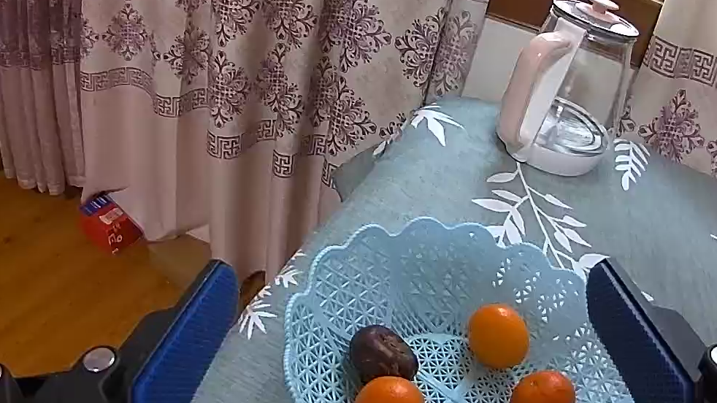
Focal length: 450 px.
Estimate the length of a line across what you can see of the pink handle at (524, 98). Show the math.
Physical size ≈ 13.3 cm
Endpoints: (505, 145), (554, 32)
Size in pixels = sqrt((554 - 505)^2 + (145 - 32)^2) = 123 px
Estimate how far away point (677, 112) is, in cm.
63.4
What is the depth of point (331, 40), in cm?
76.4
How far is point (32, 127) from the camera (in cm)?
100.3
